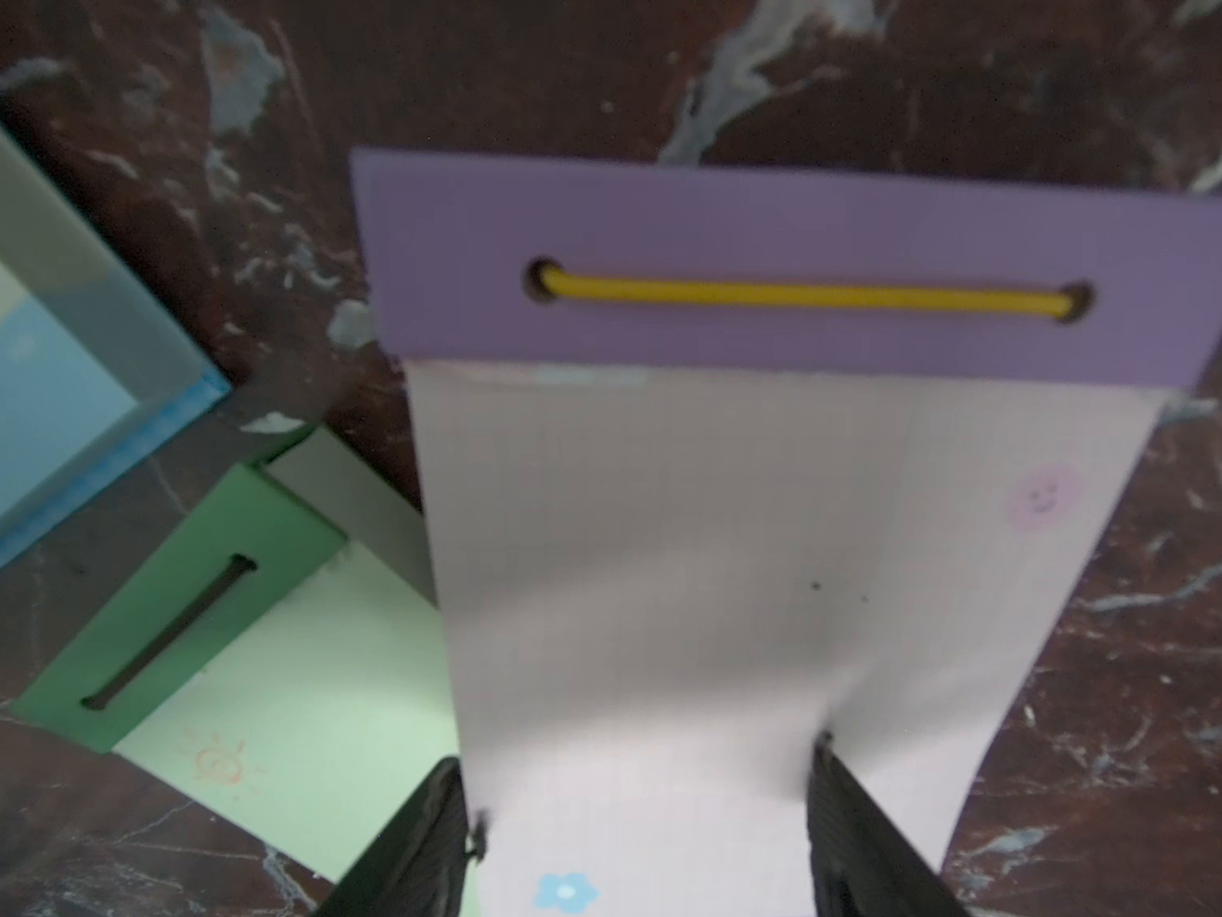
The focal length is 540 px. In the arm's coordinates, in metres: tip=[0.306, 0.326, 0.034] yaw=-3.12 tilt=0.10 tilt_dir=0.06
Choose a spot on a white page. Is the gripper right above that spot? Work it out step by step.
White page: at (735, 559)
Where the gripper would land: (638, 770)
Gap right in the image ≈ 0.014 m
Gap up in the image ≈ 0.042 m
Image right, in the arm's axes = (cos(yaw), sin(yaw)) = (cos(-3.12), sin(-3.12)) = (-1.000, -0.022)
Image up, in the arm's axes = (-sin(yaw), cos(yaw)) = (0.022, -1.000)
Move = gap right × image right + gap up × image up = 0.014 × (-1.000, -0.022) + 0.042 × (0.022, -1.000) = (-0.013, -0.042) m
Target = tip + move = (0.306, 0.326) + (-0.013, -0.042) = (0.293, 0.284) m
Distance to move = √((-0.013)² + (-0.042)²) = 0.044 m
Lined up (within 0.02 m)? 0.044 ≥ 0.02, so no
